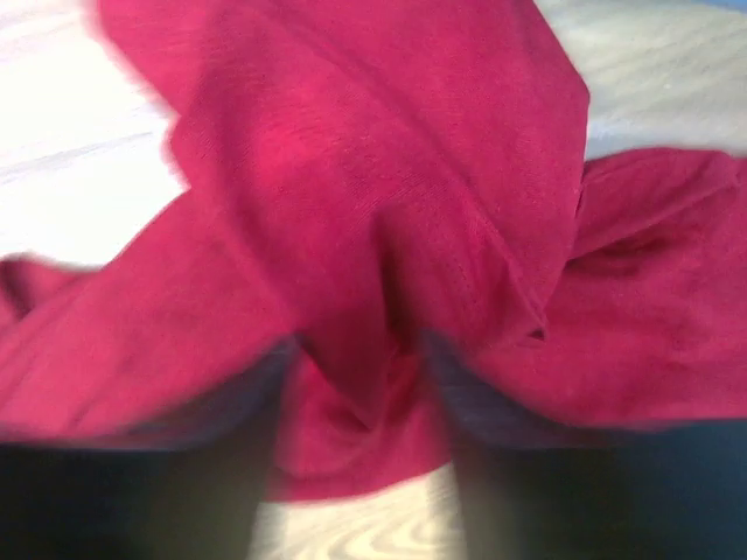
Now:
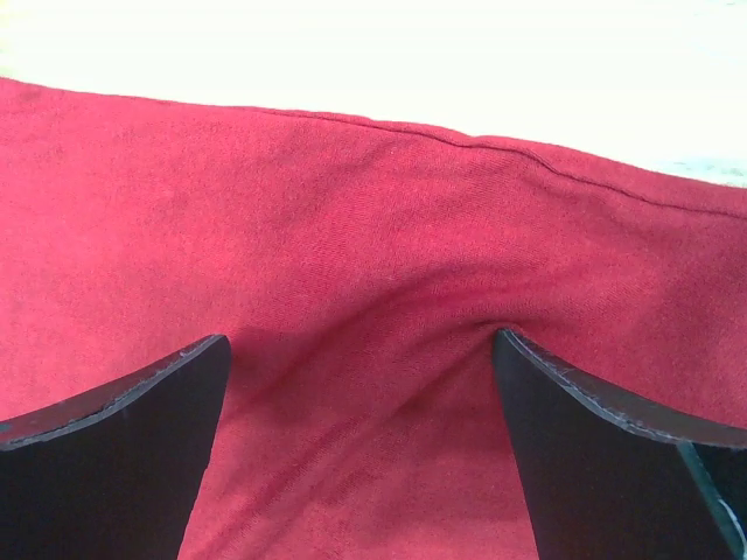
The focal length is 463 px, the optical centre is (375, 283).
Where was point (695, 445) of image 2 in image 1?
on the gripper
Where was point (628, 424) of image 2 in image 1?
on the gripper
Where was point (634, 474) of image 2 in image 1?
on the gripper
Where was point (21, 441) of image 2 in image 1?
on the gripper
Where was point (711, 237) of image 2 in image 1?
out of view
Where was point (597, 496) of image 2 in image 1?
on the gripper
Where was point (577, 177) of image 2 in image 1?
out of view
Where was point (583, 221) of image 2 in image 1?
out of view
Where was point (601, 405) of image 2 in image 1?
on the gripper
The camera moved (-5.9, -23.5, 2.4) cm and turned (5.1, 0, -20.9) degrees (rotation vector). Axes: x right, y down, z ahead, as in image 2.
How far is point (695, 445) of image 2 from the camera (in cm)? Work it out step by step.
In image 1: it moves with the camera, so can't triangulate
Estimated depth ~ 5.6 cm
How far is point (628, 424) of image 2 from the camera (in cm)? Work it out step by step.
In image 1: it moves with the camera, so can't triangulate
Estimated depth ~ 7.4 cm
